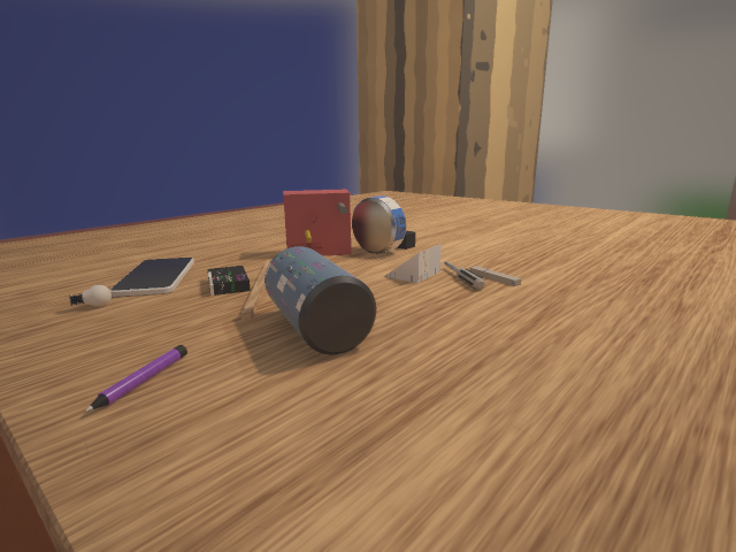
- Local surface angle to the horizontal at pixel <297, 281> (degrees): 45
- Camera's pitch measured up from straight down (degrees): 73
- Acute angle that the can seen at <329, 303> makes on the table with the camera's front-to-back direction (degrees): 25
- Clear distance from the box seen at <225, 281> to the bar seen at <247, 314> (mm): 6
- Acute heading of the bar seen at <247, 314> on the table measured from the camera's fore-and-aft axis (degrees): 5
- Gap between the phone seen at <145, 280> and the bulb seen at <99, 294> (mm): 15
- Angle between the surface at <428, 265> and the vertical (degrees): 0
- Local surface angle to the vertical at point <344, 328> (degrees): 0
